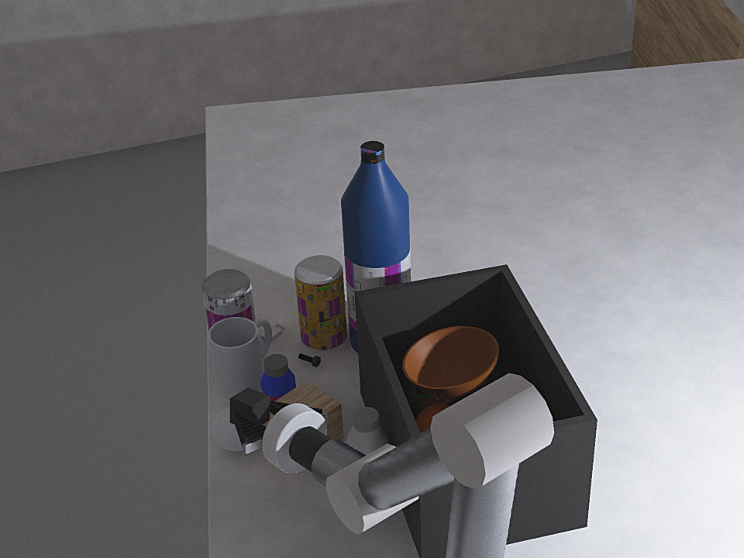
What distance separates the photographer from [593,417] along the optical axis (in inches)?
51.55

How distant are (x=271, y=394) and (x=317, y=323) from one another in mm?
162

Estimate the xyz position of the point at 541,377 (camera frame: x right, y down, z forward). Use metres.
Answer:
(0.202, 0.118, 1.445)

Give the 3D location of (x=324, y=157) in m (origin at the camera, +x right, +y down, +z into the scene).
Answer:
(-0.083, -0.211, 2.107)

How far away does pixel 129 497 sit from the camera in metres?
2.65

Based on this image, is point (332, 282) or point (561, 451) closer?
point (561, 451)

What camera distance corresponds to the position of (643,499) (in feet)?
4.72

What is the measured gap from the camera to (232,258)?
187.3 centimetres

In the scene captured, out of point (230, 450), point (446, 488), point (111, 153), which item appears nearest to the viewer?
point (446, 488)

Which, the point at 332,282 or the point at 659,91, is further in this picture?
the point at 659,91

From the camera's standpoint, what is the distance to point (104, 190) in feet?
12.08

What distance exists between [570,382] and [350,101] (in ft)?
3.44

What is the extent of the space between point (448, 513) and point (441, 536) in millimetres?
36

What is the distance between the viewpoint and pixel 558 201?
6.452 feet

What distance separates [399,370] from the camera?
1.59 m

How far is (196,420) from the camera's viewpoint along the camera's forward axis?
2.84 m

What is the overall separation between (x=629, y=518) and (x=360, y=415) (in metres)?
0.34
